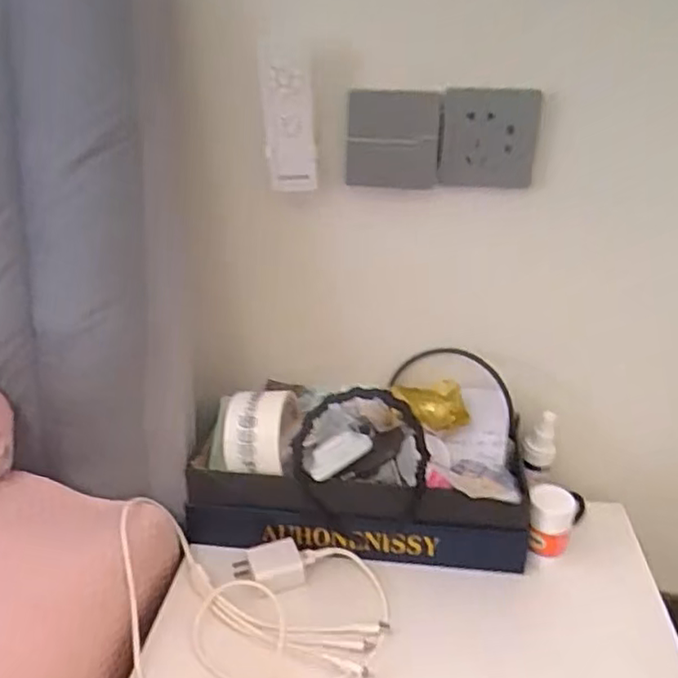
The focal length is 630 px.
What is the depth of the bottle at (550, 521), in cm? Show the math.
Opposite edges: (553, 484), (552, 558)
True size ≈ 7.4 cm
Apparent size = √((553 − 552)² + (558 − 484)²) = 74 px
Depth = focal length × true size / apparent size = 630 × 7.4 / 74 = 63.0 cm
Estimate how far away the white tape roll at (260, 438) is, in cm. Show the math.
Opposite edges: (260, 391), (261, 474)
True size ≈ 8.9 cm
Apparent size = √((261 − 260)² + (474 − 391)²) = 83 px
Depth = focal length × true size / apparent size = 630 × 8.9 / 83 = 67.6 cm
